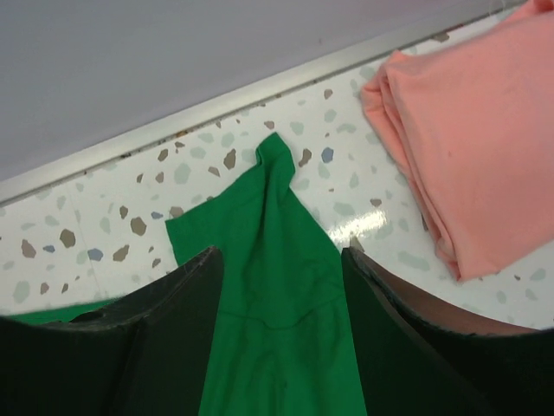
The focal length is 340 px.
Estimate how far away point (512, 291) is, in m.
0.32
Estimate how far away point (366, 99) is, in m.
0.33
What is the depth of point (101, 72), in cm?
26.2
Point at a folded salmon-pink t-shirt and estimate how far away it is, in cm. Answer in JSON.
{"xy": [472, 139], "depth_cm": 30.3}
